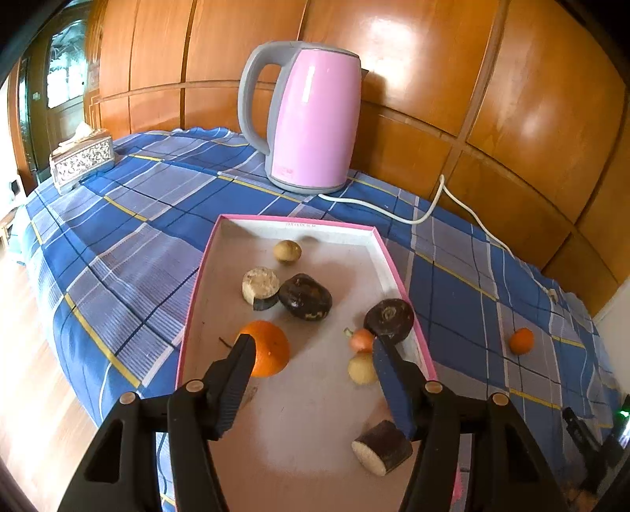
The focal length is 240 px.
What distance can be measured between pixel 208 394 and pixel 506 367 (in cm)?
32.9

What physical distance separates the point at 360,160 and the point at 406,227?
0.218m

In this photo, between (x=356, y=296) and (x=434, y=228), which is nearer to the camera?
(x=356, y=296)

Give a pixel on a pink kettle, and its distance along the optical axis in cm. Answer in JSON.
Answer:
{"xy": [307, 118], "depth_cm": 28.8}

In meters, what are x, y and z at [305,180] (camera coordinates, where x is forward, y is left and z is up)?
(0.354, 0.011, 0.145)

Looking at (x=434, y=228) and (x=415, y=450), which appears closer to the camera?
(x=415, y=450)

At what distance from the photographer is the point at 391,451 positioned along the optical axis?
0.115 m

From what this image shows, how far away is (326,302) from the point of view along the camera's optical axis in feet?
0.659

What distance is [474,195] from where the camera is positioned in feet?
1.384

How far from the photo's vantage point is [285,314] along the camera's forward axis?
0.701ft

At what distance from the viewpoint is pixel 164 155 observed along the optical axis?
1.424 ft

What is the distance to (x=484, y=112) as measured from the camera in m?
0.303

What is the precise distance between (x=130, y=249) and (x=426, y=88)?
1.852ft

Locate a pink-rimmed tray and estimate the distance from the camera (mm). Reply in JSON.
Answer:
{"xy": [201, 275], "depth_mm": 196}

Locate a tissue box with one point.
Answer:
(81, 159)

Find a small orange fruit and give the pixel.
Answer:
(521, 340)

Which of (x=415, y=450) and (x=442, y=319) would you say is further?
(x=442, y=319)

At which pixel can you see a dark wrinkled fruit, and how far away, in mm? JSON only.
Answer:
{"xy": [305, 296], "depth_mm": 194}

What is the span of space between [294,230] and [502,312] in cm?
33.4

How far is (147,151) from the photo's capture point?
45.0 cm

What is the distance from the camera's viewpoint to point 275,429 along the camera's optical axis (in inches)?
5.66

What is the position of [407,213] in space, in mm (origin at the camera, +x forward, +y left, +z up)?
(398, -168, 108)
